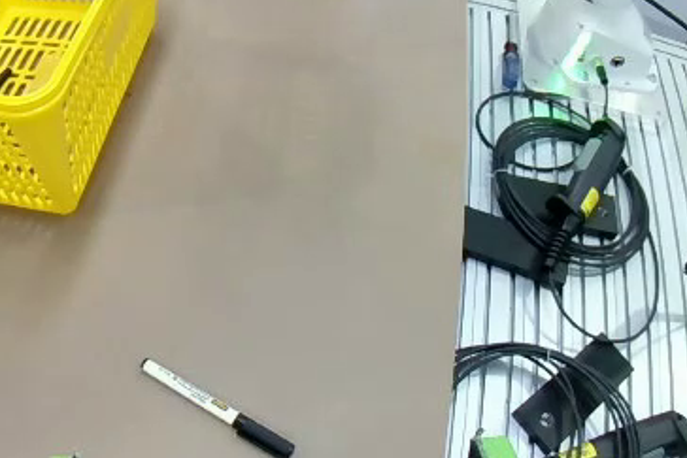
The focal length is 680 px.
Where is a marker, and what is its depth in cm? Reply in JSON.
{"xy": [250, 430], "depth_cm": 50.3}
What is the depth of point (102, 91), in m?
0.59
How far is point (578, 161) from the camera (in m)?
0.79
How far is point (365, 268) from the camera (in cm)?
58.8
